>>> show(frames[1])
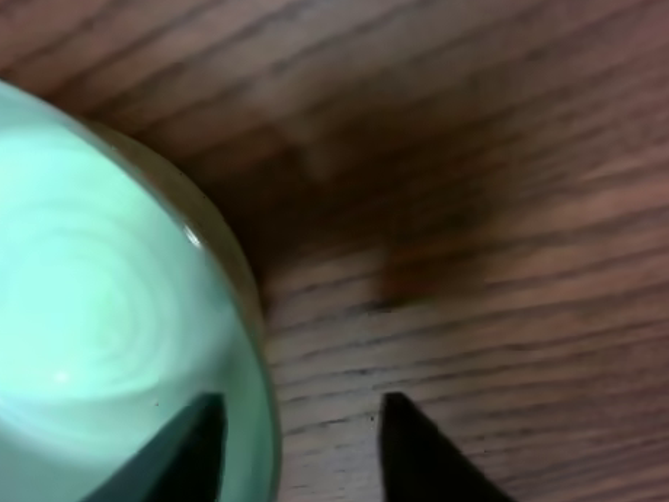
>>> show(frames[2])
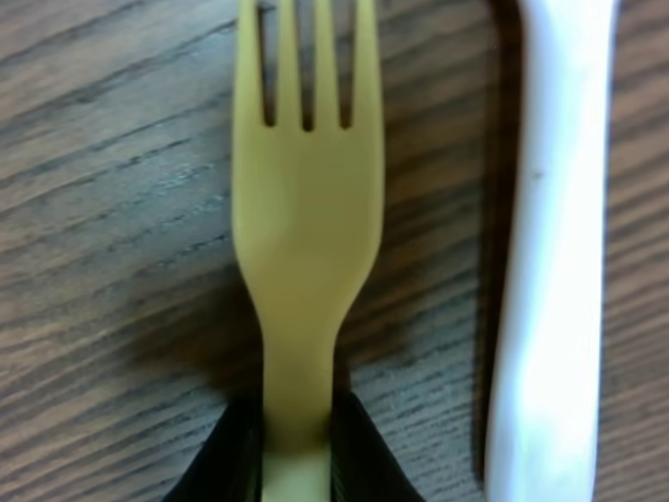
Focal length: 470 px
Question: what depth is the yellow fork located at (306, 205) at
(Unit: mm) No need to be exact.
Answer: Somewhere near 82 millimeters.

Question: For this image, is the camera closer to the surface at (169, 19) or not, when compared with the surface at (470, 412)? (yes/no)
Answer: yes

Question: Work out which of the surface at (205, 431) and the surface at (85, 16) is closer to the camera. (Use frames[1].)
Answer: That would be the surface at (205, 431).

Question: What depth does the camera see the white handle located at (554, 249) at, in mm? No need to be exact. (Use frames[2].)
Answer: The white handle located at (554, 249) sits about 85 millimeters away.

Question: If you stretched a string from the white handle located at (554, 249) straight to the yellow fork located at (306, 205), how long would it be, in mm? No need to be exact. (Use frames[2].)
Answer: 44 millimeters or so.

